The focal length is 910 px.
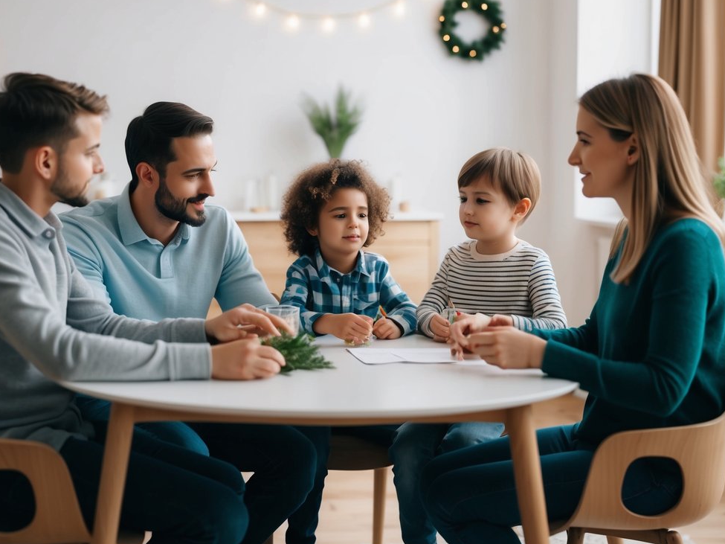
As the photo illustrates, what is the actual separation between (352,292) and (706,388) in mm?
988

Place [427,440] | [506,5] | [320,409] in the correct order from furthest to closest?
[506,5], [427,440], [320,409]

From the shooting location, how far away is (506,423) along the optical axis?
1.54m

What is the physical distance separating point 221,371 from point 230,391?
95mm

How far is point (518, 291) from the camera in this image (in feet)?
7.37

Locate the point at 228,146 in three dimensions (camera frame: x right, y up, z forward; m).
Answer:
(-0.69, 0.64, 4.69)

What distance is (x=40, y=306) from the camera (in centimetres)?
154

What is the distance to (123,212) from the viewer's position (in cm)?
220

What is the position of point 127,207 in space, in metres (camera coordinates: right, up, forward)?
(-0.57, 0.16, 2.21)

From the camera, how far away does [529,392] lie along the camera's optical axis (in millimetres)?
1520

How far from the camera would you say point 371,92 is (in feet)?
15.6

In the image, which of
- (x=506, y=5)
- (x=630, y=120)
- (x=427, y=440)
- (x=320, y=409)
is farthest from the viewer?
(x=506, y=5)

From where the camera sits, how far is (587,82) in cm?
453

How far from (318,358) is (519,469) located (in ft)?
1.42

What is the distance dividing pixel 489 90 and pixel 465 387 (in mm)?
3518

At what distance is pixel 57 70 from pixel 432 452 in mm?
3322

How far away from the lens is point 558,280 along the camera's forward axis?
16.0 ft

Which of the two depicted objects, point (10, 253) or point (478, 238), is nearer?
point (10, 253)

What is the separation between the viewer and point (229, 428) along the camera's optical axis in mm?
2052

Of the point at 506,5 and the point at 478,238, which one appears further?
the point at 506,5

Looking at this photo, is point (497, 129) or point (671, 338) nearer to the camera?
point (671, 338)

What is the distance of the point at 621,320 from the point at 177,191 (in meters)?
1.09

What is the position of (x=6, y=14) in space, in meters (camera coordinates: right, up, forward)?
(-1.76, 1.27, 4.47)
